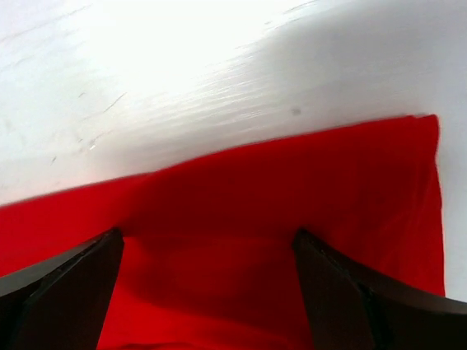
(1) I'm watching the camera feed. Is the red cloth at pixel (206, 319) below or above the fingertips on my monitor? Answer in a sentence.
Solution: In the picture, the red cloth at pixel (206, 319) is below the fingertips.
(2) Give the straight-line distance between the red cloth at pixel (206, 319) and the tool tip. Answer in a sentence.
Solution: The red cloth sits 1.9 in from the gripper's fingertips.
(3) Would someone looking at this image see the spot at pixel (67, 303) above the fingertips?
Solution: No.
